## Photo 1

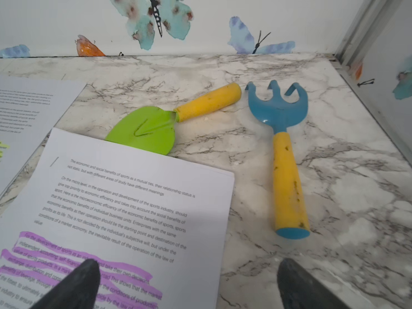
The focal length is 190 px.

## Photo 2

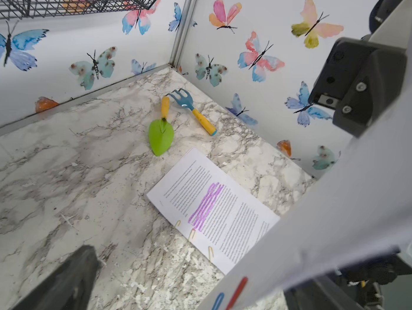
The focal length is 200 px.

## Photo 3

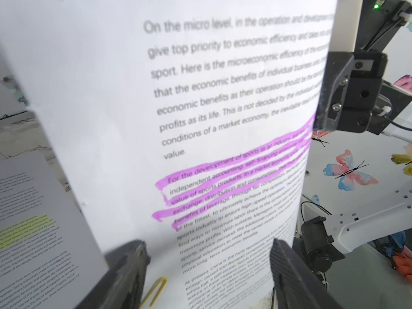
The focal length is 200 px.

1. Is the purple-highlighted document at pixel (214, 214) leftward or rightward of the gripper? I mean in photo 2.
right
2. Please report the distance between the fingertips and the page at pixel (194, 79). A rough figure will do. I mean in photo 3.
~7 centimeters
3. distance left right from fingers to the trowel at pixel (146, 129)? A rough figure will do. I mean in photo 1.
left by 4 centimeters
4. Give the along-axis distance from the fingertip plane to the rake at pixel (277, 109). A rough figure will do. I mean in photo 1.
~17 centimeters
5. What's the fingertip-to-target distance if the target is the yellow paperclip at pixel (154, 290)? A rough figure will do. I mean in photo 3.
~4 centimeters
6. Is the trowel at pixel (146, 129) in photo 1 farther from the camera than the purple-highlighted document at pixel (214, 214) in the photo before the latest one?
no
